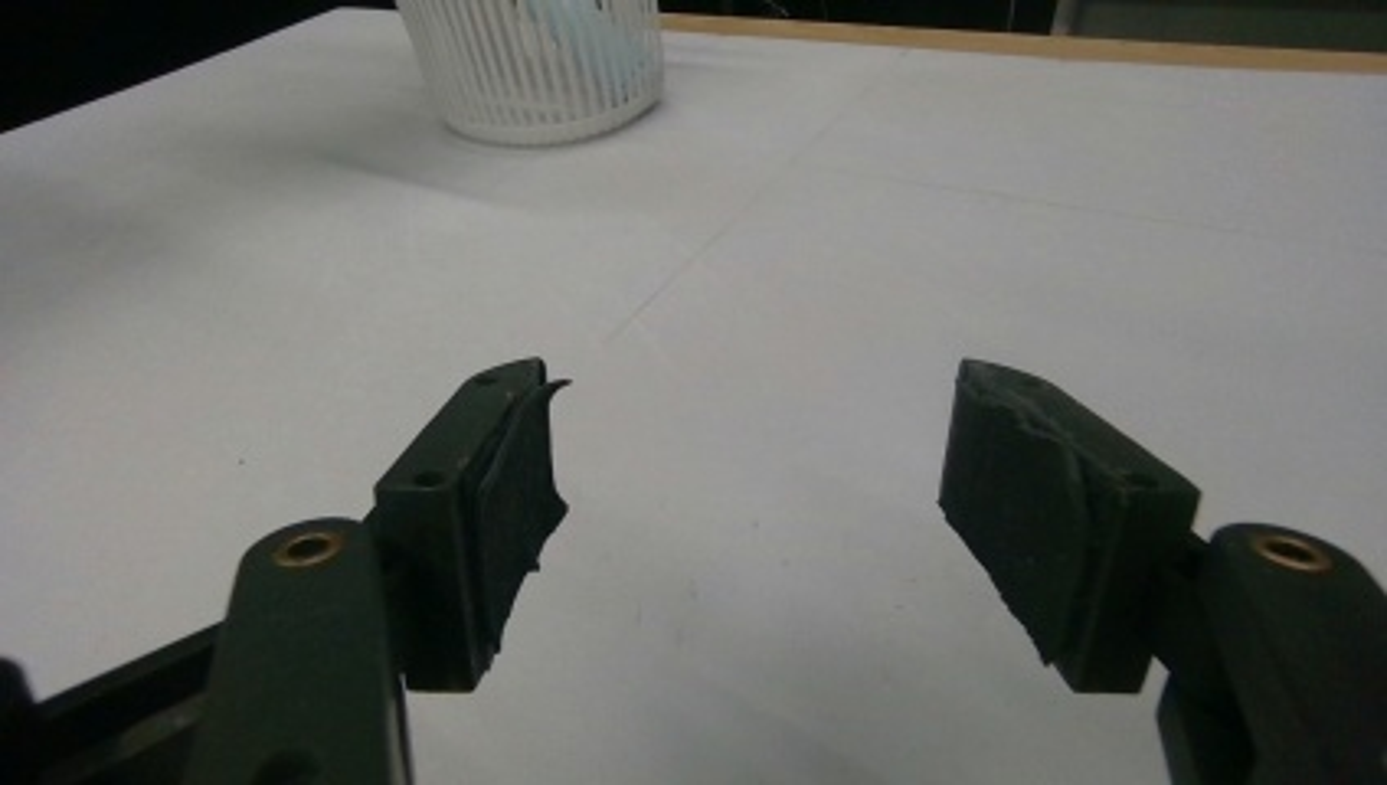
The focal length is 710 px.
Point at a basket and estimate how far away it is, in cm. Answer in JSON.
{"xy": [534, 63], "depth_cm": 31.1}
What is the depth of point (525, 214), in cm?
29.9
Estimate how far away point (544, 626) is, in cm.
15.7
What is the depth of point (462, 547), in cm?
7.1
